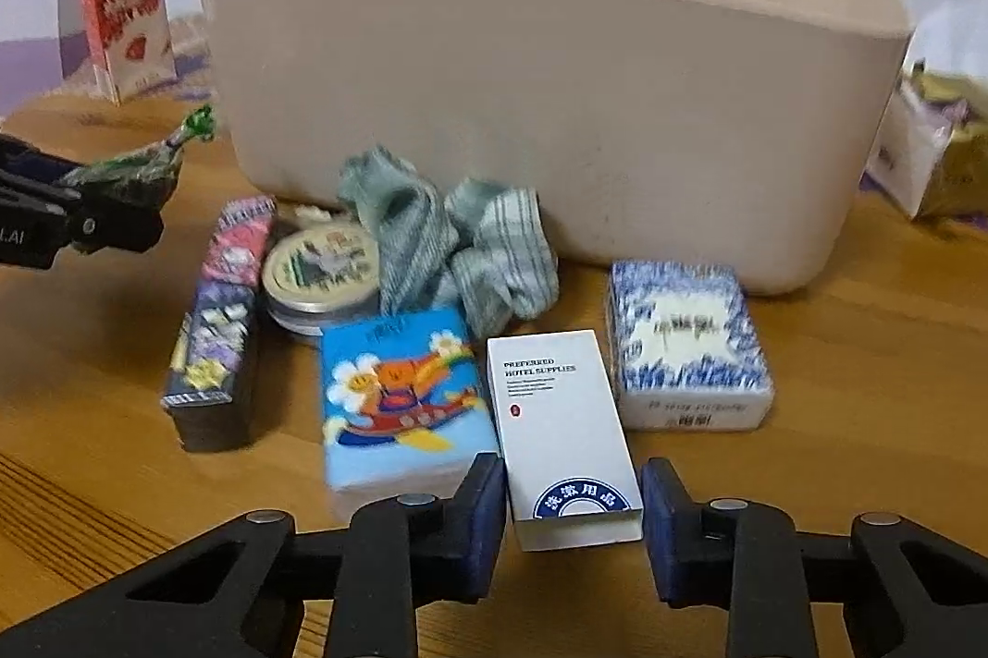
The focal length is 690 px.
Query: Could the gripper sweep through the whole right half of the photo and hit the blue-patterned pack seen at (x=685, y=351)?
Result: yes
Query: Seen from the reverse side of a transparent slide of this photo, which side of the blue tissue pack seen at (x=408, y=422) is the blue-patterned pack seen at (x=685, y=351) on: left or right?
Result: left
